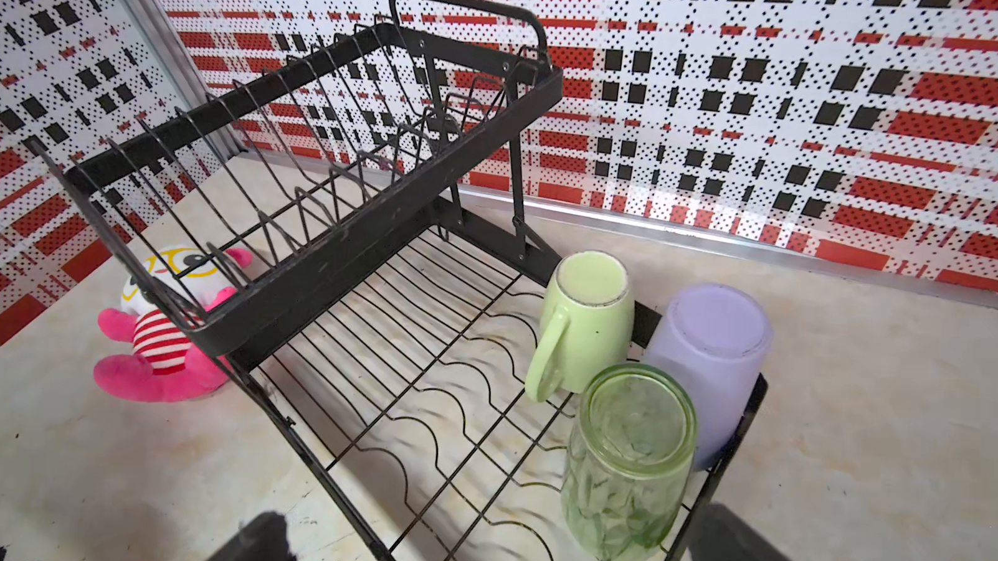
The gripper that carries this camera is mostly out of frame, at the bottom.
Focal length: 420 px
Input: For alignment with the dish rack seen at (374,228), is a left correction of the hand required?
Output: Yes.
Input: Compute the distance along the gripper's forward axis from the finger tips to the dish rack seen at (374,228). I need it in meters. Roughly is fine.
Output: 0.15
